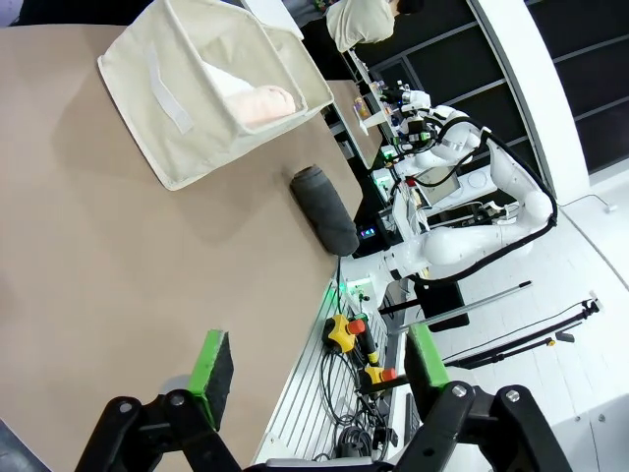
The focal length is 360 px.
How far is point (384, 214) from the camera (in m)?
2.323
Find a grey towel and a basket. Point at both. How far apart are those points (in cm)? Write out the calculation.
Grey towel: at (327, 209), depth ~ 72.8 cm
Basket: at (200, 88), depth ~ 34.9 cm
Difference across the image ~ 18.1 cm
Depth difference = 72.8 - 34.9 = 37.9 cm
Total distance = sqrt(difference across the image**2 + depth difference**2) = sqrt(18.1**2 + 37.9**2) = 42.0 cm
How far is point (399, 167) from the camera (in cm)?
211.5
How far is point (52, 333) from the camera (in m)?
0.232
